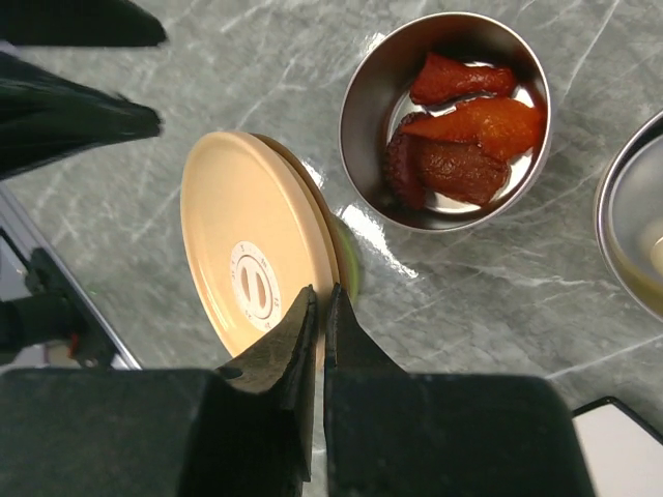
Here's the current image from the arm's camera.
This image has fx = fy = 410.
Weighing point <79, 170> against point <569, 186> for camera distance, the nearer is point <569, 186>.
Of point <249, 162> and point <579, 410>, the camera is farther from point <579, 410>.
Judging by eye, point <287, 476> is 2.8 inches from the camera.
